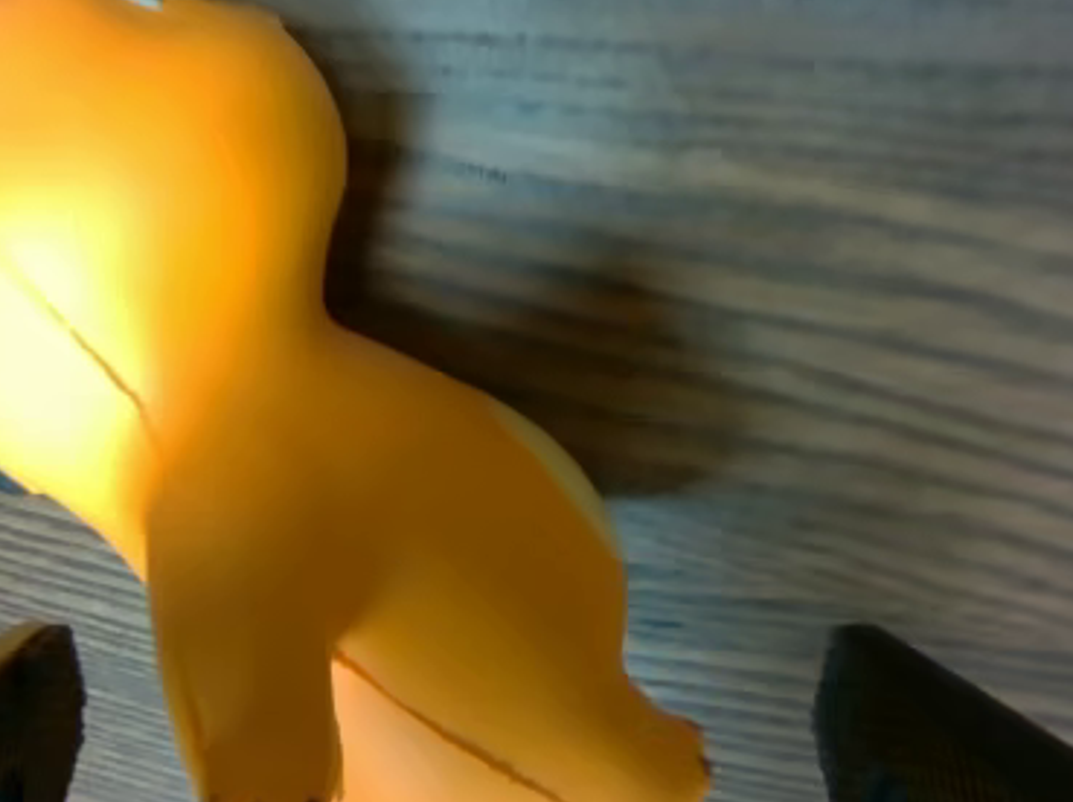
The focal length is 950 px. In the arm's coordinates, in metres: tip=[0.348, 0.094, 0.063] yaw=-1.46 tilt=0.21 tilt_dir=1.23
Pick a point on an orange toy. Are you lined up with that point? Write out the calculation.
Orange toy: at (347, 515)
Where the gripper would land: (461, 578)
Gap right in the image ~ -0.013 m
Gap up in the image ~ 0.009 m
Image right, in the arm's axes = (cos(yaw), sin(yaw)) = (cos(-1.46), sin(-1.46)) = (0.111, -0.994)
Image up, in the arm's axes = (-sin(yaw), cos(yaw)) = (0.994, 0.111)
Move = gap right * image right + gap up * image up = -0.013 * (0.111, -0.994) + 0.009 * (0.994, 0.111) = (0.008, 0.014) m
New position = tip + move = (0.348, 0.094) + (0.008, 0.014) = (0.356, 0.108) m
Distance to move = sqrt(0.008**2 + 0.014**2) = 0.016 m
Lined up (within 0.02 m)? 0.016 < 0.02, so yes
